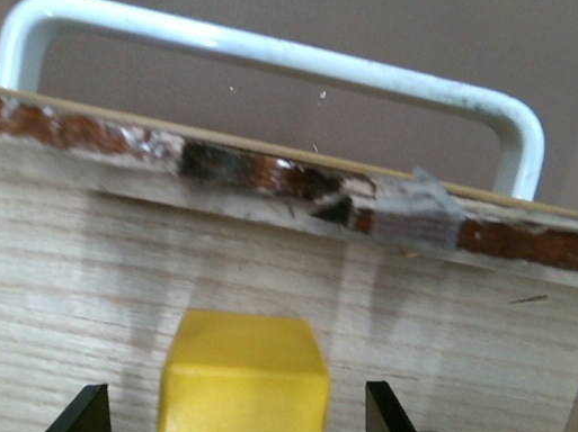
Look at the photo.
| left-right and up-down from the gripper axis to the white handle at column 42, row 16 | Left: 5.2 centimetres, up: 12.4 centimetres. |
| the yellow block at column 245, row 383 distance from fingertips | 4.5 centimetres. |
